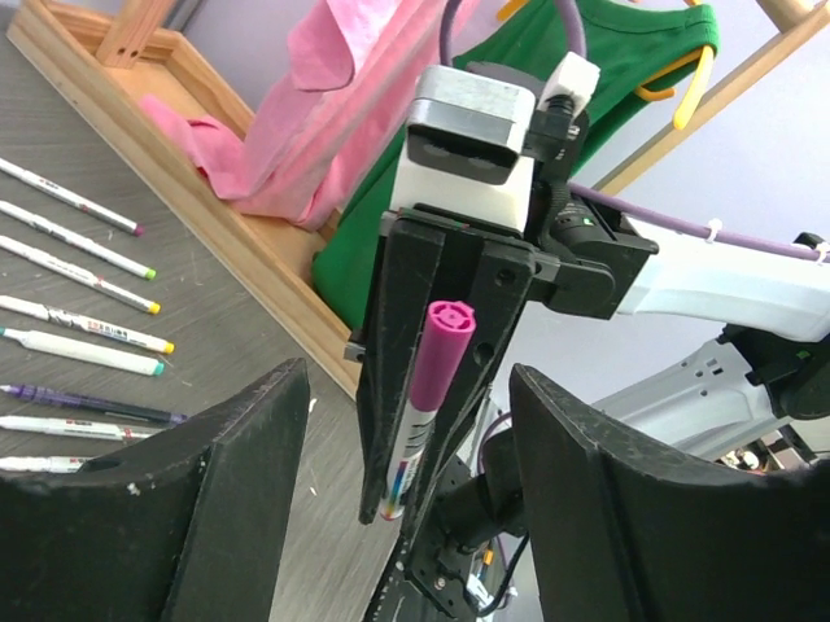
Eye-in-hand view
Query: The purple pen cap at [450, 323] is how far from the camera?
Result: 12.5 cm
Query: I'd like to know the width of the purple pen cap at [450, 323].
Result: 1.1 cm
